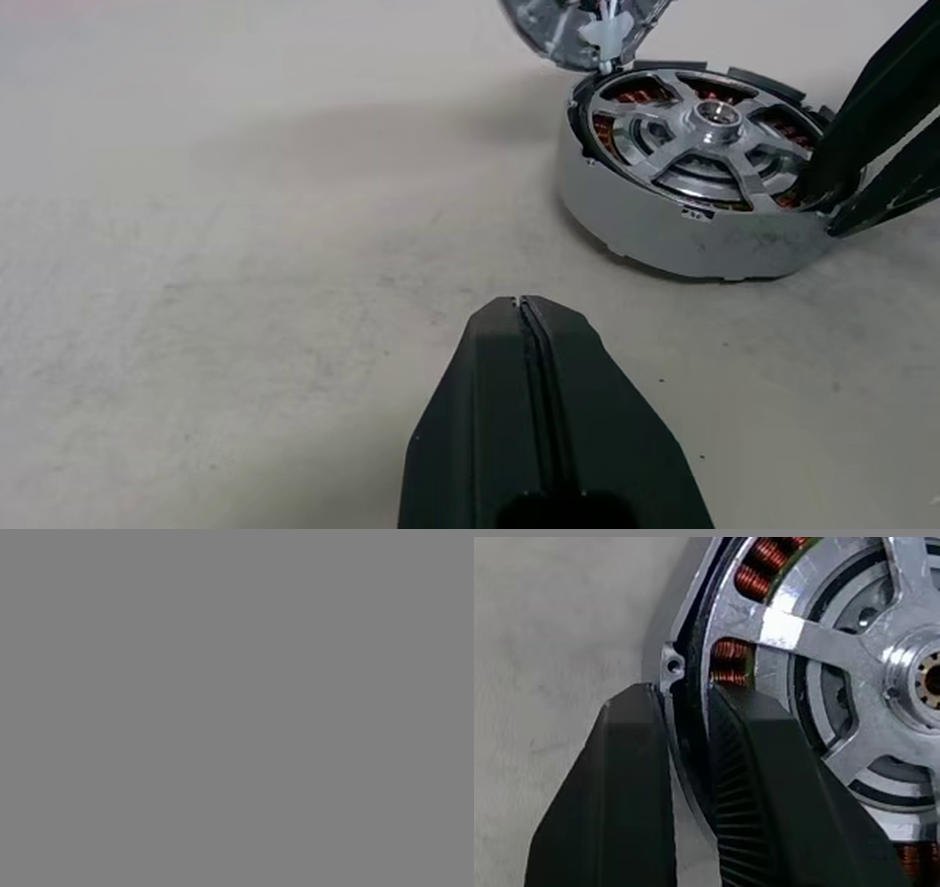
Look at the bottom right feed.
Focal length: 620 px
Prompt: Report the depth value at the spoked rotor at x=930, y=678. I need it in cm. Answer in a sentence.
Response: In camera coordinates, the spoked rotor at x=930, y=678 has a depth of 11.1 cm.

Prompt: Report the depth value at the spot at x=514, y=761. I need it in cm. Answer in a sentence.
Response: In camera coordinates, the spot at x=514, y=761 has a depth of 11.6 cm.

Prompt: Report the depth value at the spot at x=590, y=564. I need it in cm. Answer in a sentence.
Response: In camera coordinates, the spot at x=590, y=564 has a depth of 11.6 cm.

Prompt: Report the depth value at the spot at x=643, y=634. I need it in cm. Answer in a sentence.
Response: In camera coordinates, the spot at x=643, y=634 has a depth of 12.3 cm.

